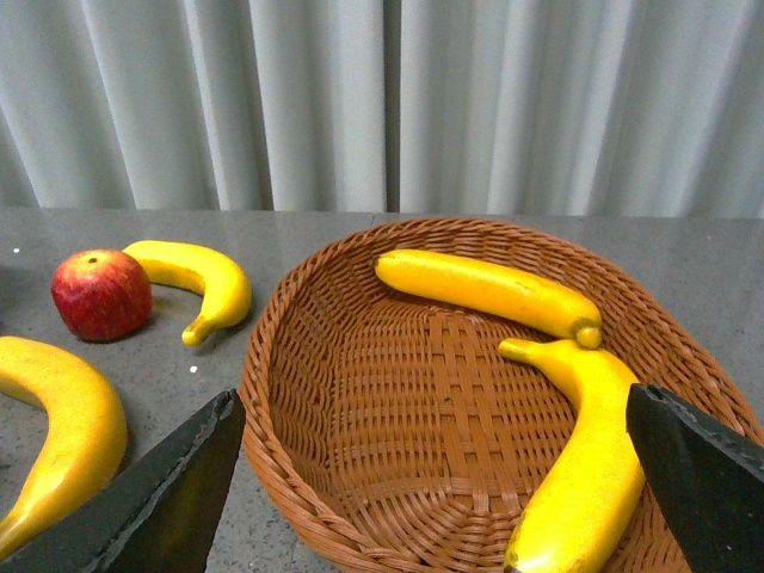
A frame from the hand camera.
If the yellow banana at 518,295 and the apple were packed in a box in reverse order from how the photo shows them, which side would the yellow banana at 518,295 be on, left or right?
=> Left
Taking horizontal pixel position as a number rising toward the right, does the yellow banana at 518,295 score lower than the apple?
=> No
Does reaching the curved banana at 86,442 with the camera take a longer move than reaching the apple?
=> No
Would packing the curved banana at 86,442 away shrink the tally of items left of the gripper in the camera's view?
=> Yes
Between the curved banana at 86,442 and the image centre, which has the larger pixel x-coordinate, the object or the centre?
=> The centre
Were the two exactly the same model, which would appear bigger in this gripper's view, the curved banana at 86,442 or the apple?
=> The curved banana
